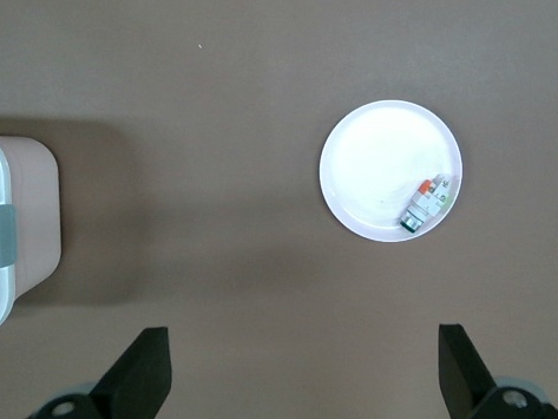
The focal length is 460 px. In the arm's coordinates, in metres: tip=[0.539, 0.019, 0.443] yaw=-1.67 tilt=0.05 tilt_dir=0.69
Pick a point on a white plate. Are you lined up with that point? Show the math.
White plate: pixel (367, 161)
Where the gripper would land: (335, 187)
Gap right in the picture ≈ 0.043 m
Gap up in the picture ≈ 0.033 m
Picture right, in the arm's axes = (cos(yaw), sin(yaw)) = (cos(-1.67), sin(-1.67)) = (-0.099, -0.995)
Picture up, in the arm's axes = (-sin(yaw), cos(yaw)) = (0.995, -0.099)
Move = gap right * picture right + gap up * picture up = 0.043 * (-0.099, -0.995) + 0.033 * (0.995, -0.099) = (0.029, -0.046) m
New position = tip + move = (0.539, 0.019) + (0.029, -0.046) = (0.568, -0.027) m
Length of the move = sqrt(0.029^2 + (-0.046)^2) = 0.054 m
Lined up (within 0.02 m)? 0.054 >= 0.02, so no
